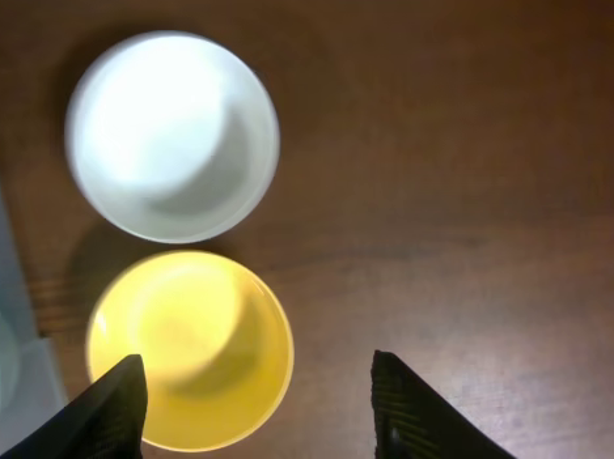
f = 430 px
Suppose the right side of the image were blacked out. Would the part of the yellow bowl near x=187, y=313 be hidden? no
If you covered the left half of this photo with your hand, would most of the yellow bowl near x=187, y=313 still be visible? no
